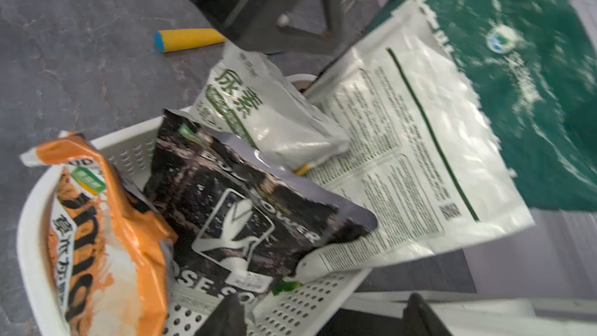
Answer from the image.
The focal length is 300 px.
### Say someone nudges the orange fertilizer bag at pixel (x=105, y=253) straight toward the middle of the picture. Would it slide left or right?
Right.

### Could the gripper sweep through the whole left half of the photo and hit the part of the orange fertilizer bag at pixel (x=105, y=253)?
Yes.

